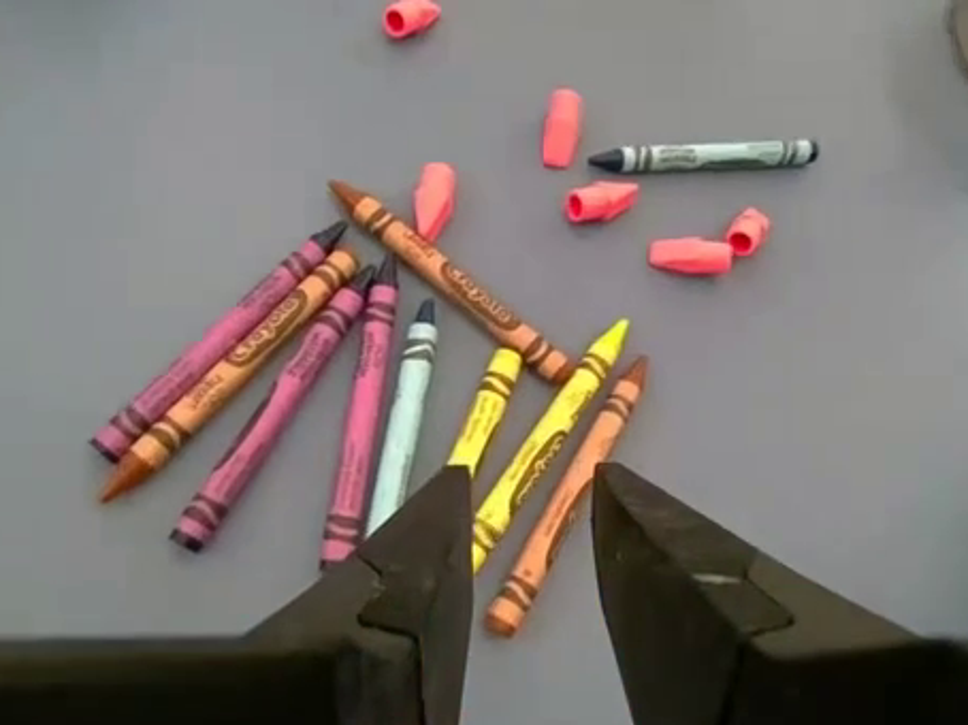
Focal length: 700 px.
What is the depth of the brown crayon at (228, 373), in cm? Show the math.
True size ≈ 9.1 cm
Endpoints: (102, 501), (349, 253)
Size in pixels = √((349 - 102)² + (501 - 253)²) = 350 px
Depth = focal length × true size / size in pixels = 700 × 9.1 / 350 = 18.2 cm
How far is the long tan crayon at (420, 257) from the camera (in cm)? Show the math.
True size ≈ 9.3 cm
Endpoints: (329, 182), (566, 377)
Size in pixels = √((566 - 329)² + (377 - 182)²) = 307 px
Depth = focal length × true size / size in pixels = 700 × 9.3 / 307 = 21.2 cm
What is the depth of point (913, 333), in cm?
24.1
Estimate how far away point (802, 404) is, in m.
0.22
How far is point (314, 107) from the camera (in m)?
0.23
